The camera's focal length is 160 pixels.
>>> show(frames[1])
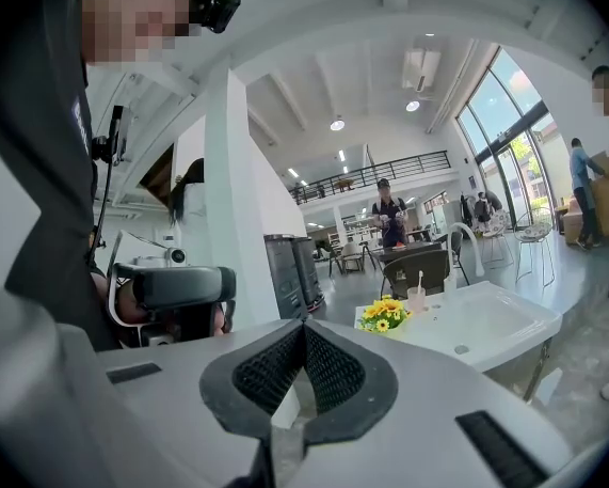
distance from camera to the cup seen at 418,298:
0.59 m
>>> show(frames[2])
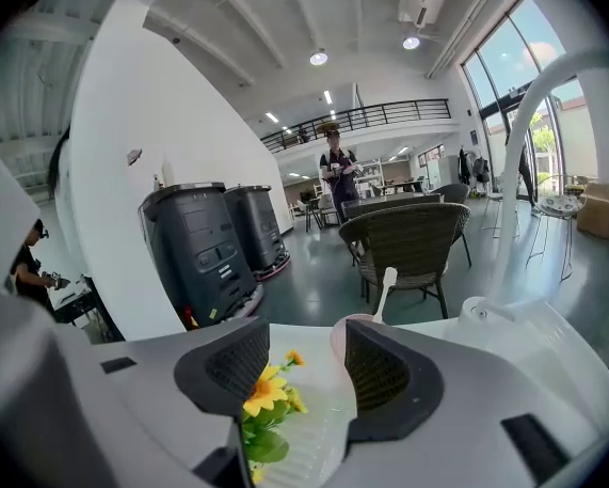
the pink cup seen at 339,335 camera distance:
0.20 m
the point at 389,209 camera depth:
0.42 m
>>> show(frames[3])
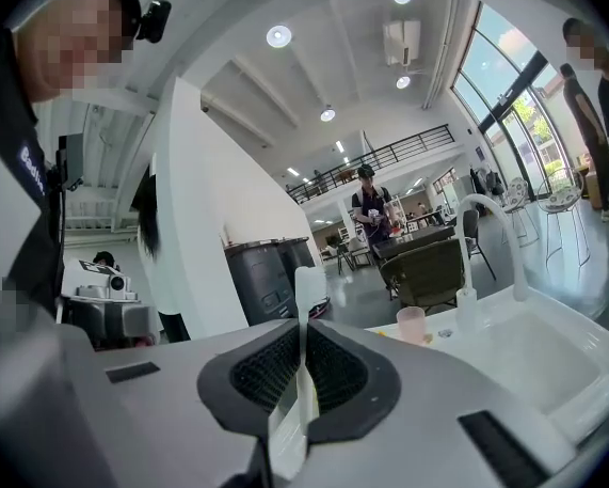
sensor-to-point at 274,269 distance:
1.40 m
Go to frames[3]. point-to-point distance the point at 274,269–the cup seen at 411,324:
1.18 m
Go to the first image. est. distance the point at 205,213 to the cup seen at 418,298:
1.20 m
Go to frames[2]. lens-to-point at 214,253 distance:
1.02 m
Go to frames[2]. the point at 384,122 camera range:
4.27 m
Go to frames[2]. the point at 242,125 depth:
2.72 m
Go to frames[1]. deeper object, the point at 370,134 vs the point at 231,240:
the point at 370,134
